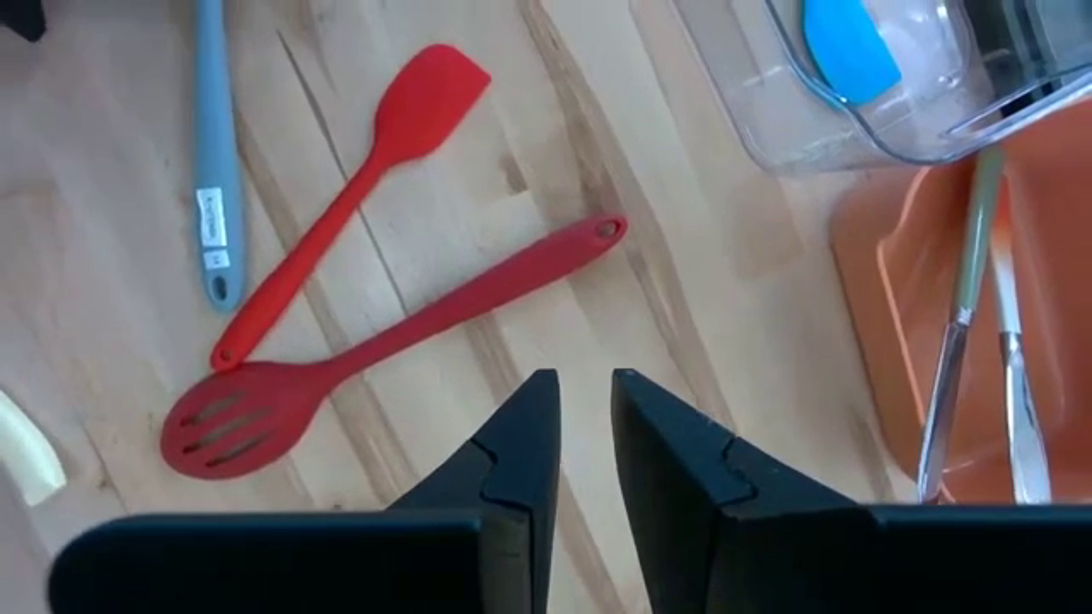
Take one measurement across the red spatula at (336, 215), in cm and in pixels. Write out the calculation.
Real size ≈ 20.8 cm
Edges: (216, 371), (462, 54)
Size in pixels = √((462 - 216)² + (371 - 54)²) = 401 px
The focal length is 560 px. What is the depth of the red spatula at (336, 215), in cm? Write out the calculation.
Depth = focal length · real size / size in pixels = 560 · 20.8 / 401 = 29.0 cm
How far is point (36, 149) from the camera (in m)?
0.275
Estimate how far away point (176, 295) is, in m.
0.286
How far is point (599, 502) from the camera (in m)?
0.313
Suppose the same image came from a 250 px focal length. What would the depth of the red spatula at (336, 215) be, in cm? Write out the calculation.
Depth = focal length · real size / size in pixels = 250 · 20.8 / 401 = 13.0 cm
